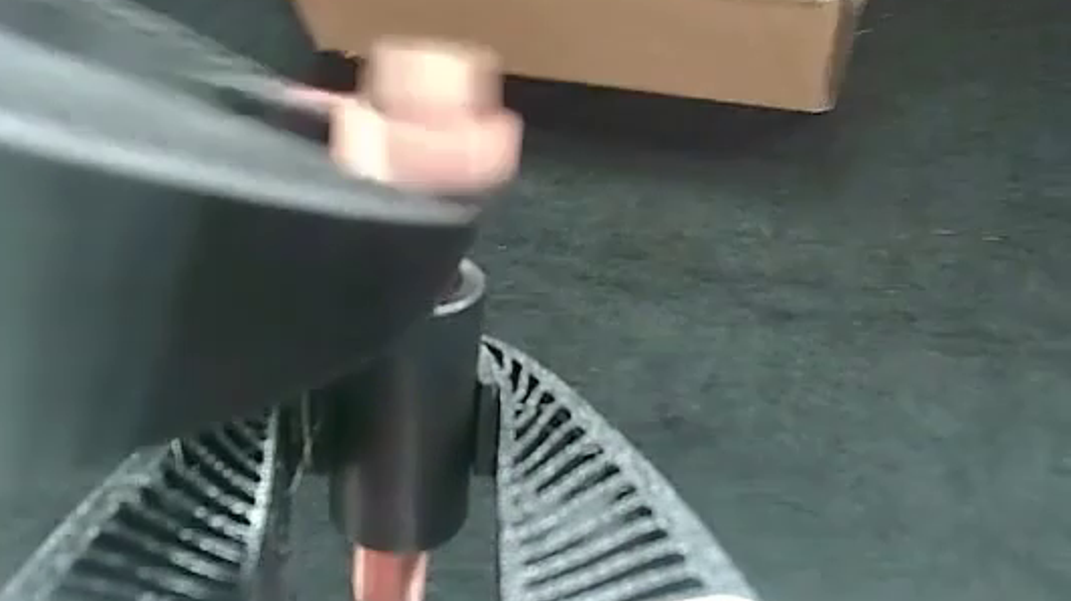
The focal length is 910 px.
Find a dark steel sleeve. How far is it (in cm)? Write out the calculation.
Pixel: (400, 418)
Endpoints: (332, 400), (475, 410)
Size in the image = √((475 − 332)² + (410 − 400)²) = 143 px
True size ≈ 1.9 cm
Distance = focal length × true size ÷ size in the image = 910 × 1.9 ÷ 143 = 12.1 cm
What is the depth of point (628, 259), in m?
0.231
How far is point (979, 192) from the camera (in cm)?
22.5
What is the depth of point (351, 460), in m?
0.119
